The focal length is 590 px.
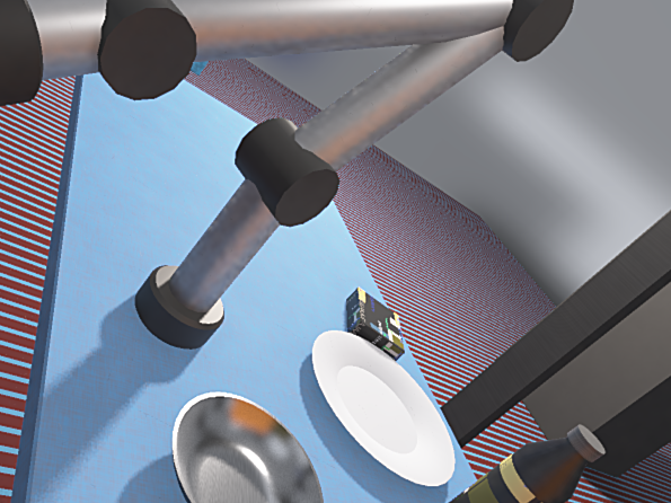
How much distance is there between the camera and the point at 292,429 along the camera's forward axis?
54.1 cm

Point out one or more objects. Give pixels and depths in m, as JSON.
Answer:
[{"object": "plate", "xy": [383, 408], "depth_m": 0.676}, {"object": "bowl", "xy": [245, 471], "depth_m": 0.454}, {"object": "box", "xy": [374, 323], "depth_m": 0.777}, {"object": "bottle", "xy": [521, 488], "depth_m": 0.546}]

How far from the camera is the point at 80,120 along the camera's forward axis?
27.97 inches

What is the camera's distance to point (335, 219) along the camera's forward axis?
1086 millimetres

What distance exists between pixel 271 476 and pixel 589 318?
1.520 metres

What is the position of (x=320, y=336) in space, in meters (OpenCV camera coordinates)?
(-0.018, 0.098, 0.675)

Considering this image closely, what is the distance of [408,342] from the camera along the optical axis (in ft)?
8.714

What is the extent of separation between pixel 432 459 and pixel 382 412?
71mm

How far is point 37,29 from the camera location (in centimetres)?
28.4

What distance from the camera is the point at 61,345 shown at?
425 mm

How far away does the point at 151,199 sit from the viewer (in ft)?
2.241

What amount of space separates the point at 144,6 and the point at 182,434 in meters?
0.287

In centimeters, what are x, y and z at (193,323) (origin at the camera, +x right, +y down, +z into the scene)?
(-12.3, 6.2, 50.0)

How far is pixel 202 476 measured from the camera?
1.380ft
